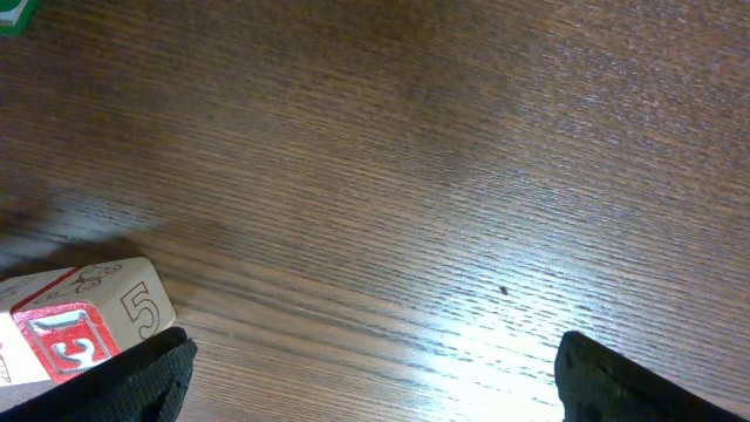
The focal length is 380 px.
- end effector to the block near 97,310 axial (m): 0.023
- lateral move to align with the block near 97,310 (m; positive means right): -0.086
